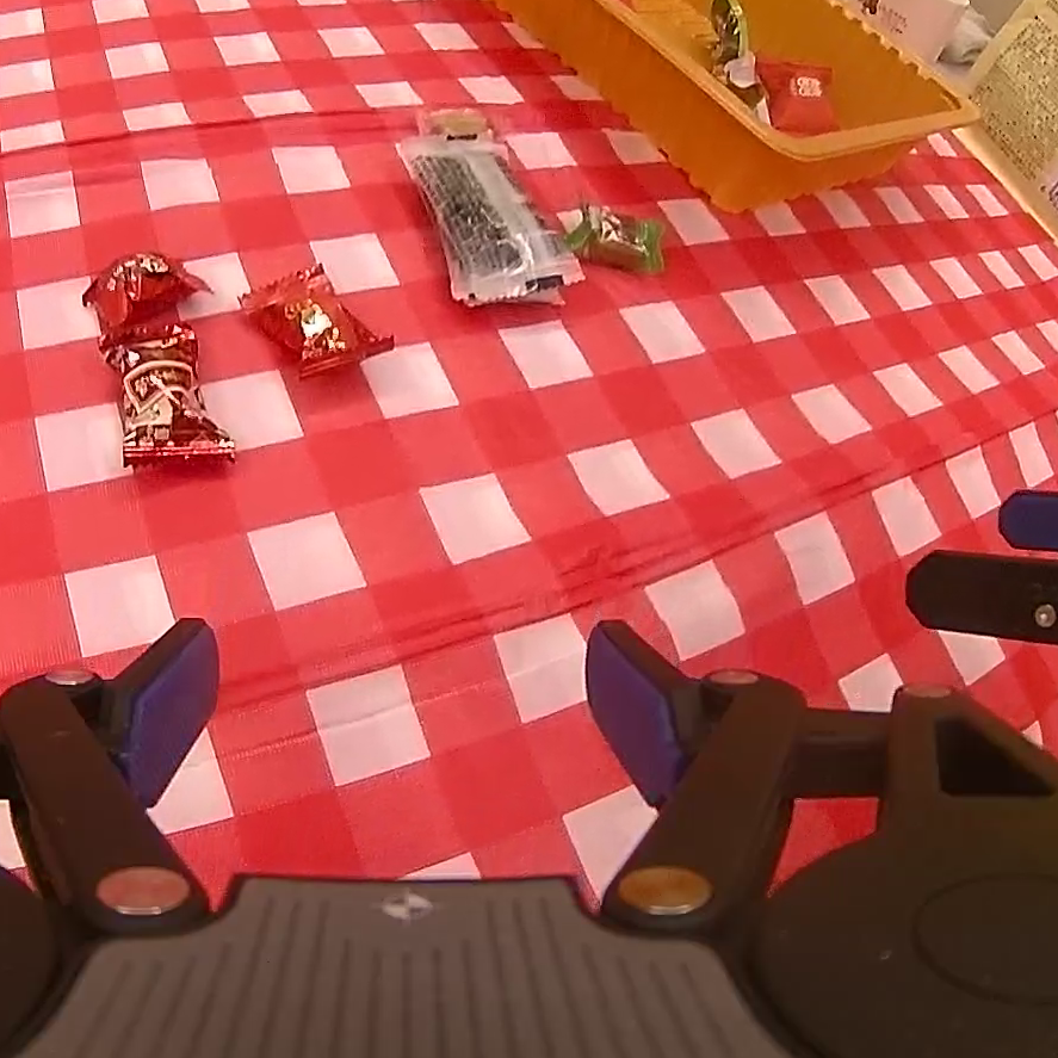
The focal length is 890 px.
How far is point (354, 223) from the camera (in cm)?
34.6
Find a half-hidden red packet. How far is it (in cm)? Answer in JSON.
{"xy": [140, 286], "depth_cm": 28.8}
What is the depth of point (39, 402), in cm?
27.2
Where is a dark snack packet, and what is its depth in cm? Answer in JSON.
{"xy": [298, 308], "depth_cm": 29.6}
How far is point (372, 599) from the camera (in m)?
0.25
